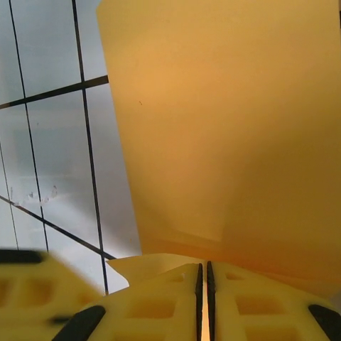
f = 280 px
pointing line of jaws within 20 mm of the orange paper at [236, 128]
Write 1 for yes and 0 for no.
0
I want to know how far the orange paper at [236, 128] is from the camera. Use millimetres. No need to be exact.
About 88 mm
